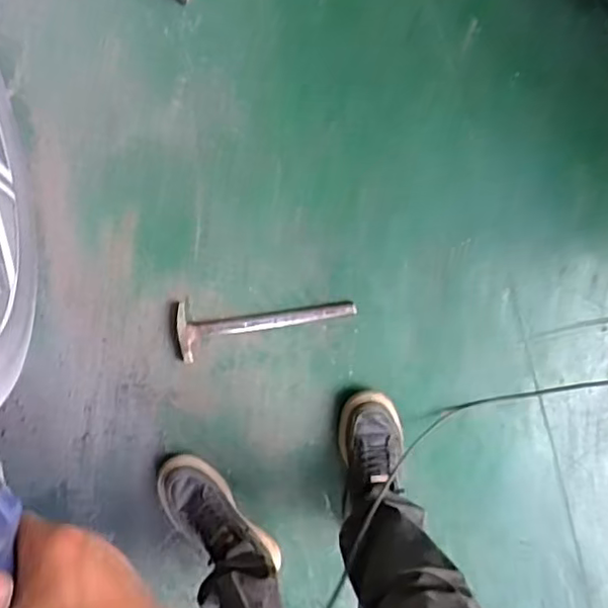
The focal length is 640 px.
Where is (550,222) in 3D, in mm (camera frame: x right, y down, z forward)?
(411, -136, 1075)

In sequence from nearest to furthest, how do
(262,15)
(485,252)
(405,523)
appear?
(405,523)
(262,15)
(485,252)

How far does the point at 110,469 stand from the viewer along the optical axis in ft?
3.490

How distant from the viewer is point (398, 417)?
1091 millimetres

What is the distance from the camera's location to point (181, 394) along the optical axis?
106.8 centimetres

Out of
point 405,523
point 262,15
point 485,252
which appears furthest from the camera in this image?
point 485,252

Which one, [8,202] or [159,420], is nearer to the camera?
[8,202]

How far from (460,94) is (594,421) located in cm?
60.9

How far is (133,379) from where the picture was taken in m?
1.054

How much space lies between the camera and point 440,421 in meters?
1.126

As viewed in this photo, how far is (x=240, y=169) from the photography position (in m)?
1.042

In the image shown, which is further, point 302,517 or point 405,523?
point 302,517

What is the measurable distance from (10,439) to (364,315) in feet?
2.045

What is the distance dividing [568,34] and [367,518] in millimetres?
787

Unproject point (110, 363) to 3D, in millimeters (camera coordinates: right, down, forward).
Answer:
(-320, 99, 1043)

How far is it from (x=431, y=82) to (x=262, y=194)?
0.323m

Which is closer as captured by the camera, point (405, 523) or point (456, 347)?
point (405, 523)

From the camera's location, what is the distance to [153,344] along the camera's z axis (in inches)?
41.31

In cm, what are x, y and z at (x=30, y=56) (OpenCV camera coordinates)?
(-42.3, -38.3, 98.2)

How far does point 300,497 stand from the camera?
3.649ft

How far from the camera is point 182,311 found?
1045mm

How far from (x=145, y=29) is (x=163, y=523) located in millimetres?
816

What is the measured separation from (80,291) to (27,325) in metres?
0.164
